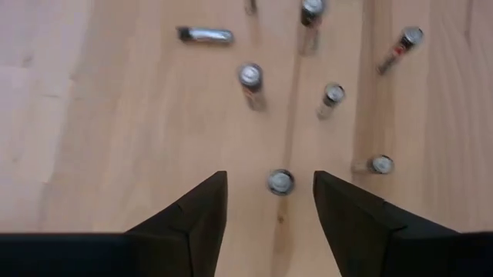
camera to the silvery battery at (280, 180) distance pls
No need to be exact. Answer in a sentence. -> It's 0.13 meters away.
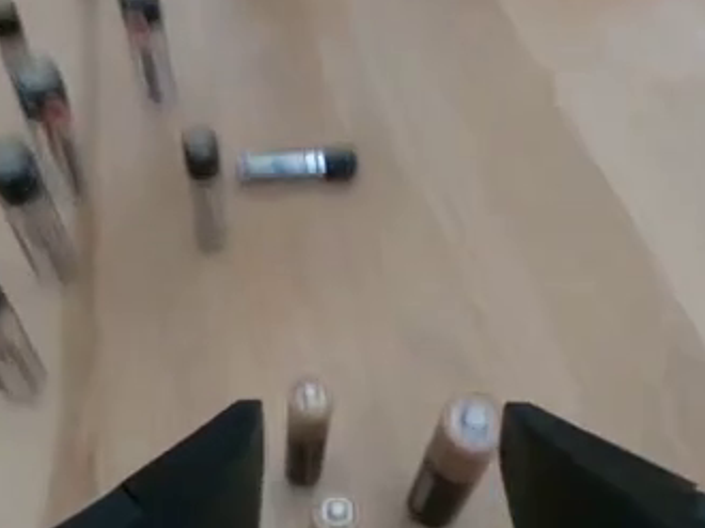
camera to the brown-and-gold battery at (310, 400) distance pls
No need to be exact. Answer in a sentence. -> It's 0.15 meters away.
